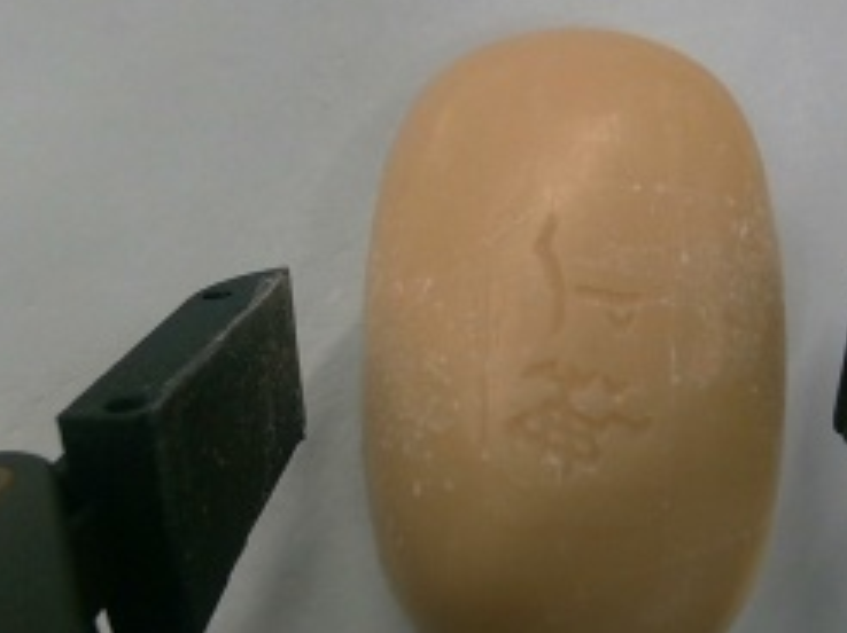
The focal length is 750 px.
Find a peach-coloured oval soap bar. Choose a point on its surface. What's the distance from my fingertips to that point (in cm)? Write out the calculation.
Where the fingertips would meet: at (556, 301), depth ≈ 10.8 cm
Peach-coloured oval soap bar: at (576, 273), depth ≈ 9.6 cm
Ahead = object depth − fingertip depth = 9.6 − 10.8 = -1.2 cm
Right of the fingertips ≈ 0.2 cm
Down from the fingertips ≈ -0.3 cm
Total distance = √(ahead² + right² + down²) = √((-1.2)² + 0.2² + (-0.3)²) = 1.3 cm
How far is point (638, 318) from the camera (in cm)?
9.6
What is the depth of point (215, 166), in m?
0.125
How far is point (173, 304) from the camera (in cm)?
12.3
